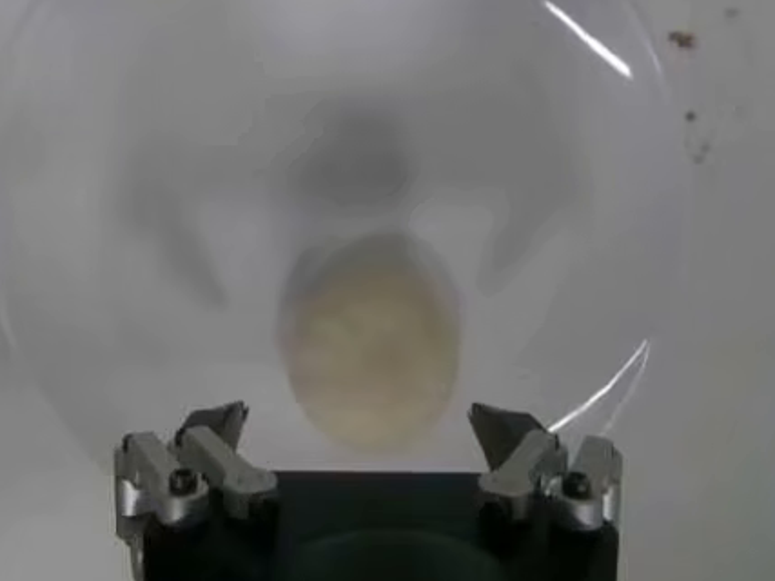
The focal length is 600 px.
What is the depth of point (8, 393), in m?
0.271
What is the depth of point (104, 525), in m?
0.278
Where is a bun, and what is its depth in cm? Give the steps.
Position in the image: (371, 338)
Opposite edges: (307, 418), (441, 276)
Apparent span = sqrt((441 - 307)^2 + (418 - 276)^2) = 195 px
Physical span: about 9.5 cm
Distance from the camera = focal length * physical span / apparent span = 600 * 9.5 / 195 = 29.2 cm
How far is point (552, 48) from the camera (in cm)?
28.9
